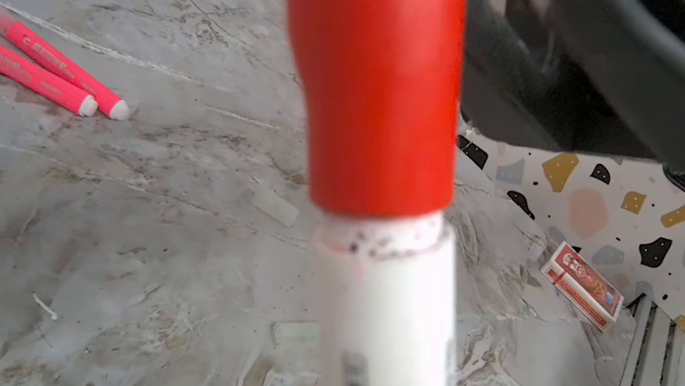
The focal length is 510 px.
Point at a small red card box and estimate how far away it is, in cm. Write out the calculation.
Location: (583, 283)
Edges: (550, 253), (615, 318)
Apparent size = √((615 - 550)² + (318 - 253)²) = 92 px
Real size ≈ 9.4 cm
Depth = focal length · real size / apparent size = 510 · 9.4 / 92 = 52.1 cm
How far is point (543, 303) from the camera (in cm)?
52.3
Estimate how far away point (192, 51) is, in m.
0.489
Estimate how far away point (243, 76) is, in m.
0.508
